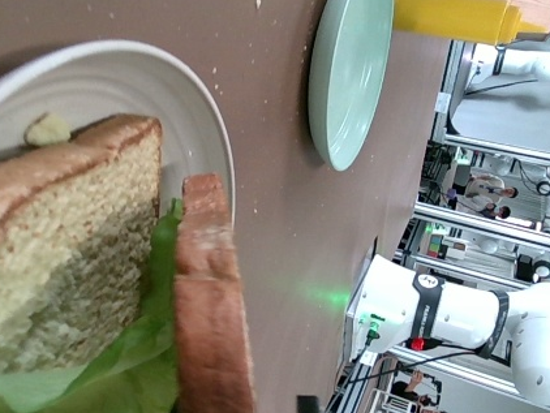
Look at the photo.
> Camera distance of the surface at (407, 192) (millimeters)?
1317
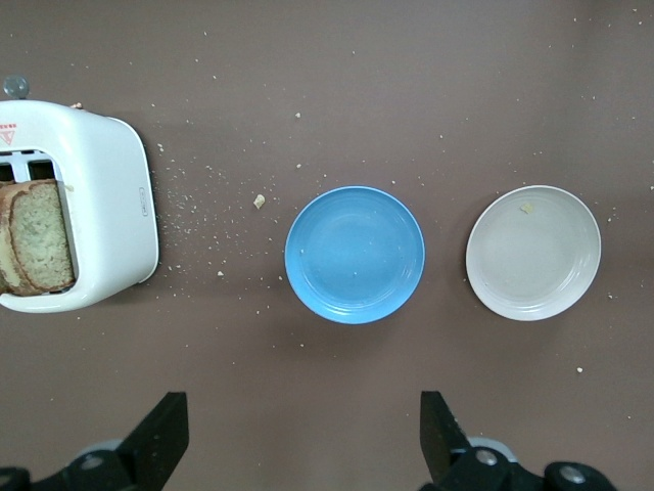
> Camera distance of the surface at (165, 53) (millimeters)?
533
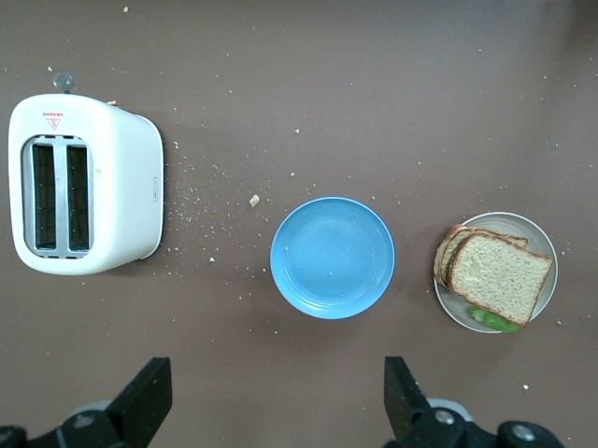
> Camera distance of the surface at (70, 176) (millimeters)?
439
